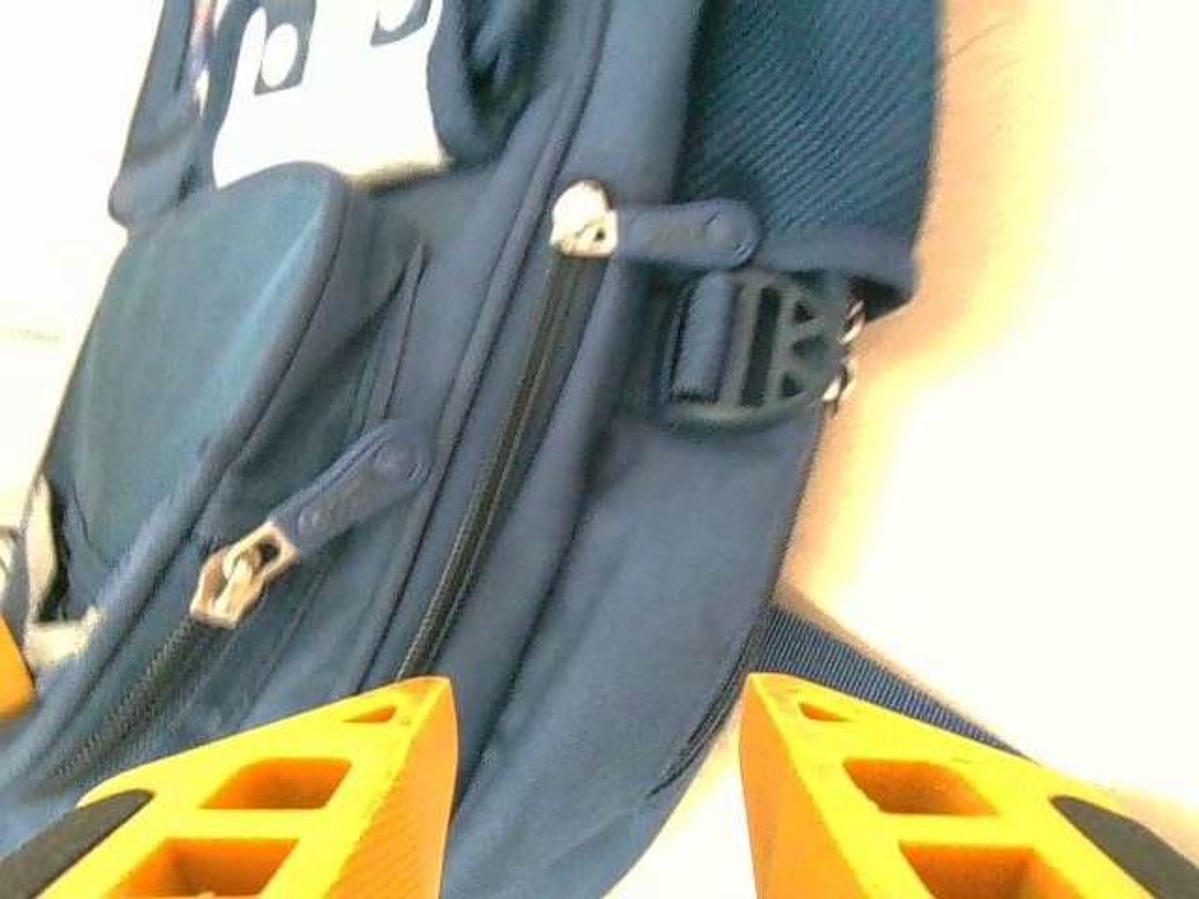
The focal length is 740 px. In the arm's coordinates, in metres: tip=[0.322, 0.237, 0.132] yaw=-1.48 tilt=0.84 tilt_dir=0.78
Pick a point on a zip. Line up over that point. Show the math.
Zip: pixel (694, 235)
Going straight down, the gripper lands at: (873, 629)
Offset right in the image ≈ -0.010 m
Offset up in the image ≈ 0.083 m
Image right, in the arm's axes = (cos(yaw), sin(yaw)) = (cos(-1.48), sin(-1.48)) = (0.091, -0.996)
Image up, in the arm's axes = (-sin(yaw), cos(yaw)) = (0.996, 0.091)
Move = offset right × image right + offset up × image up = -0.010 × (0.091, -0.996) + 0.083 × (0.996, 0.091) = (0.082, 0.018) m
New position = tip + move = (0.322, 0.237) + (0.082, 0.018) = (0.404, 0.255) m
Length of the move = √(0.082² + 0.018²) = 0.084 m
Lined up to begin with (within 0.02 m)? 0.084 ≥ 0.02, so no
